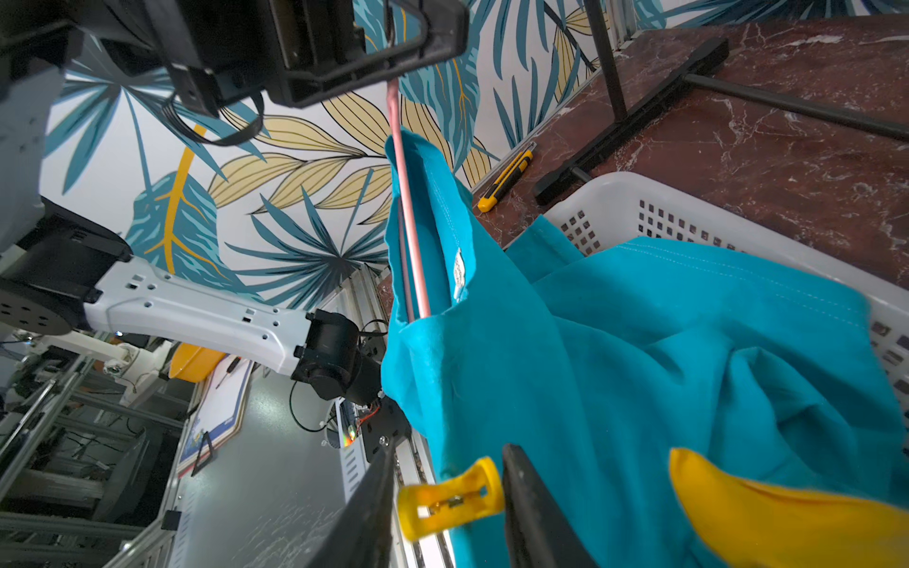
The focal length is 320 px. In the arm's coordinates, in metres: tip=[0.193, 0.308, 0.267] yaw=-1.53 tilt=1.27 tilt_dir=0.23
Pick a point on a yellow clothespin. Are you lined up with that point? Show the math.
Yellow clothespin: pixel (450, 497)
Where the gripper would land, going straight down: (459, 467)
Offset right in the picture ~ -0.002 m
Offset up in the picture ~ -0.008 m
Picture right, in the arm's axes = (cos(yaw), sin(yaw)) = (cos(-1.53), sin(-1.53)) = (0.041, -0.999)
Picture up, in the arm's axes = (-sin(yaw), cos(yaw)) = (0.999, 0.041)
Move = offset right * picture right + offset up * picture up = -0.002 * (0.041, -0.999) + (-0.008) * (0.999, 0.041) = (-0.008, 0.002) m
Target = tip + move = (0.193, 0.308) + (-0.008, 0.002) = (0.185, 0.310) m
Length of the move = sqrt((-0.008)**2 + 0.002**2) = 0.008 m
Lined up (within 0.02 m)? 0.008 < 0.02, so yes
